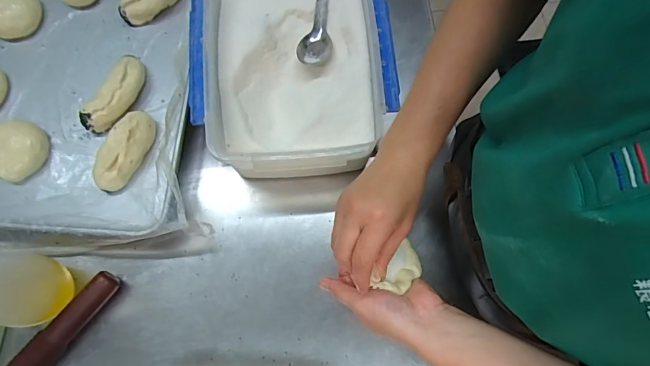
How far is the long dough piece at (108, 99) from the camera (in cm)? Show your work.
Endpoints: (141, 61), (87, 129)
True span ≈ 11.7 cm
Span in the image = sqrt((141 - 87)^2 + (129 - 61)^2) = 87 px
Focal length ≈ 390 px
Distance from the camera = focal length * true span / span in the image = 390 * 11.7 / 87 = 52.4 cm
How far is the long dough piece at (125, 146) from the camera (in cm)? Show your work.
Endpoints: (146, 112), (100, 189)
True span ≈ 11.6 cm
Span in the image = sqrt((146 - 100)^2 + (189 - 112)^2) = 90 px
Distance from the camera = focal length * true span / span in the image = 390 * 11.6 / 90 = 50.3 cm
